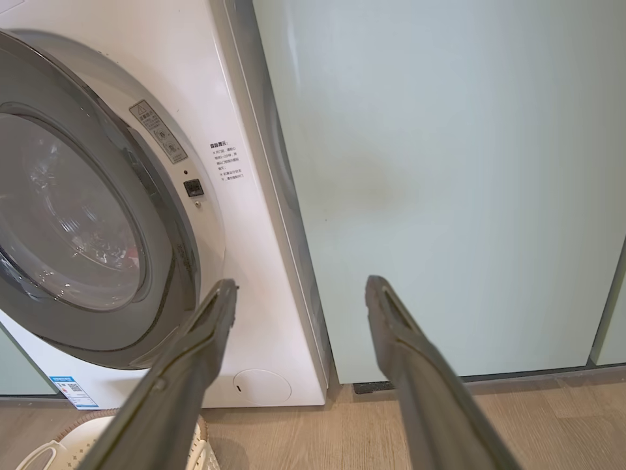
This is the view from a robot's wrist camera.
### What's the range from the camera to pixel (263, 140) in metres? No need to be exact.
0.38

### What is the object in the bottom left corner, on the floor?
A light-coloured basket

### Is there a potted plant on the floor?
No, there is no potted plant on the floor.

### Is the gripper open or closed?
The gripper is open.

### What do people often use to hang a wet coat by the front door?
A coat hook

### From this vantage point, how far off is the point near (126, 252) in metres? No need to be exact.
0.48

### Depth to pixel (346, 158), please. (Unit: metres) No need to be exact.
0.38

